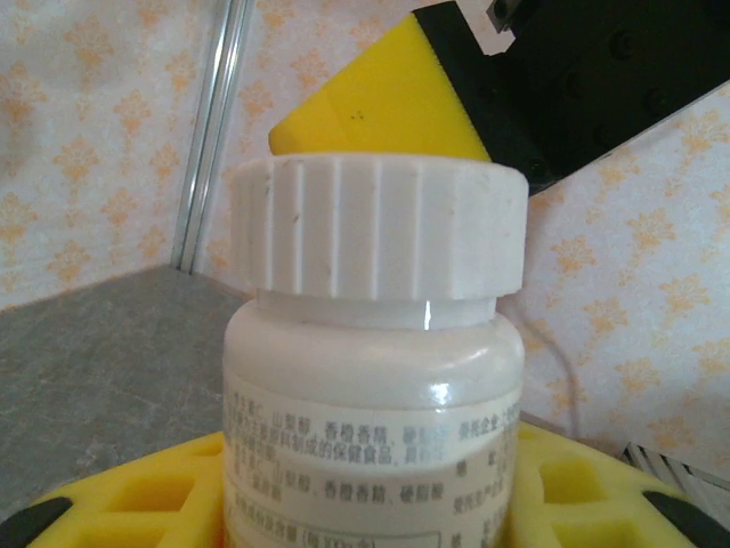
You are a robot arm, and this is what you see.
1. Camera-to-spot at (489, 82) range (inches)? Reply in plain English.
The spot at (489, 82) sits 5.2 in from the camera.
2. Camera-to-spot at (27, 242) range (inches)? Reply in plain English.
The spot at (27, 242) sits 18.9 in from the camera.
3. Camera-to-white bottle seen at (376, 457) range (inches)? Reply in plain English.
The white bottle seen at (376, 457) sits 1.8 in from the camera.
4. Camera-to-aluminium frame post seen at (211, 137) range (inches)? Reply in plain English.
The aluminium frame post seen at (211, 137) sits 26.4 in from the camera.
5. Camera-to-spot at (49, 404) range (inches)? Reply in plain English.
The spot at (49, 404) sits 14.7 in from the camera.
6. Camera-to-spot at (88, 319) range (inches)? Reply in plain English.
The spot at (88, 319) sits 19.9 in from the camera.
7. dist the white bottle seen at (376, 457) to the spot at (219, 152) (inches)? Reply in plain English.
Measured point to point, the white bottle seen at (376, 457) and the spot at (219, 152) are 27.8 in apart.
